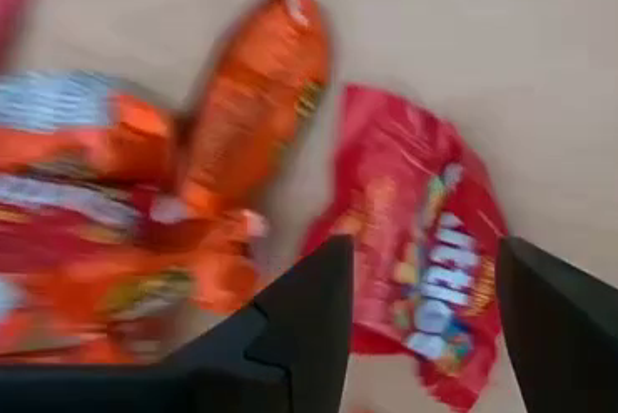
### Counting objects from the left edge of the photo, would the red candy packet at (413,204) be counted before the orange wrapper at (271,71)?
no

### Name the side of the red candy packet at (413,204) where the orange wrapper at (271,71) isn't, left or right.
right

